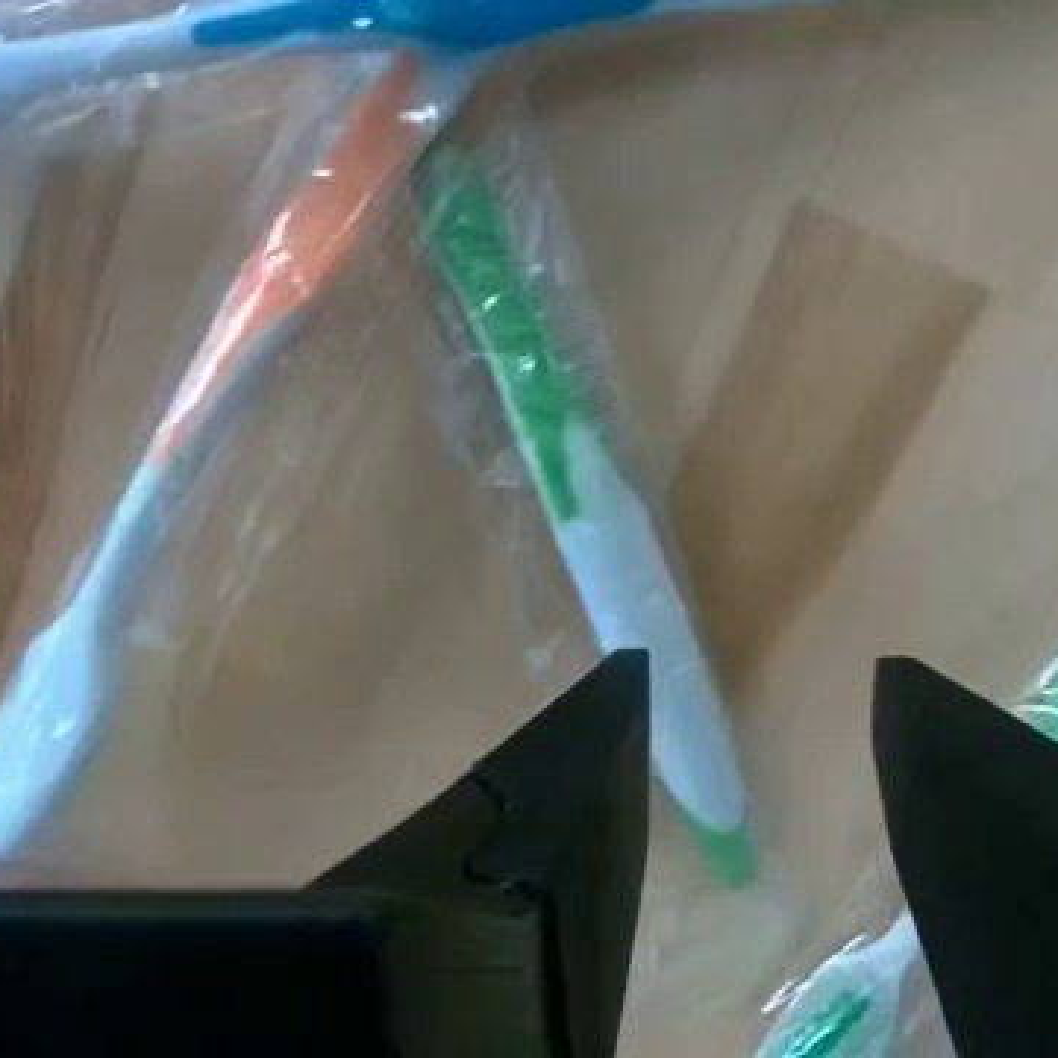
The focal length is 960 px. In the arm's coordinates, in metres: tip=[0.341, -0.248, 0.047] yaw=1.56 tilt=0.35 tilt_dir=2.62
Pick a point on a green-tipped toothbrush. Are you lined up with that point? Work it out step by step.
Green-tipped toothbrush: at (627, 589)
Where the gripper would land: (715, 668)
Offset right in the image ≈ -0.012 m
Offset up in the image ≈ 0.011 m
Image right, in the arm's axes = (cos(yaw), sin(yaw)) = (cos(1.56), sin(1.56)) = (0.011, 1.000)
Image up, in the arm's axes = (-sin(yaw), cos(yaw)) = (-1.000, 0.011)
Move = offset right × image right + offset up × image up = -0.012 × (0.011, 1.000) + 0.011 × (-1.000, 0.011) = (-0.011, -0.012) m
New position = tip + move = (0.341, -0.248) + (-0.011, -0.012) = (0.330, -0.260) m
Distance to move = √((-0.011)² + (-0.012)²) = 0.016 m
Lined up (within 0.02 m)? 0.016 < 0.02, so yes
